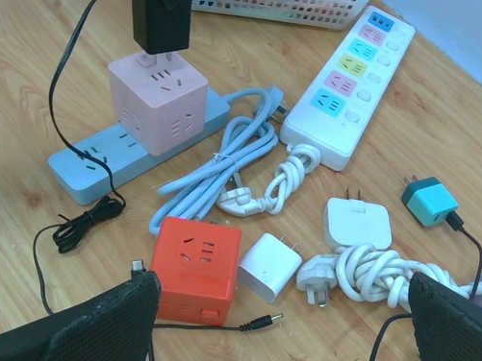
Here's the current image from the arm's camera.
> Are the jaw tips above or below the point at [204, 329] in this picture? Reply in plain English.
The jaw tips appear above the point at [204, 329] in the picture.
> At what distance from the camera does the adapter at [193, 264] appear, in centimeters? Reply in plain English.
From where the picture was taken, the adapter at [193, 264] is about 29.0 cm away.
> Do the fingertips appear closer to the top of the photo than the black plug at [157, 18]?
No.
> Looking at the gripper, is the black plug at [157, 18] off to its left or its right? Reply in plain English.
Measured against the claw, the black plug at [157, 18] lies left.
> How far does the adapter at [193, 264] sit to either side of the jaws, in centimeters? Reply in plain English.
Measured left/right from the fingertips, the adapter at [193, 264] sits 6.8 cm to the left.
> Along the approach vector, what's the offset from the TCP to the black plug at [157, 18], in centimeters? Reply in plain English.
The forward distance from the fingertips along the approach axis to the black plug at [157, 18] is 21.6 cm.
